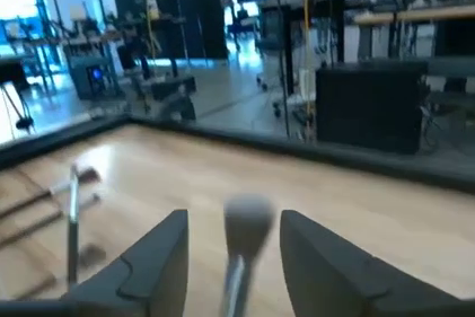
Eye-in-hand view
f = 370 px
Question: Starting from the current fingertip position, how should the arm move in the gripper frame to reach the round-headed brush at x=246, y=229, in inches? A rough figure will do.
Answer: 0in to the right, 1in down, 1in forward

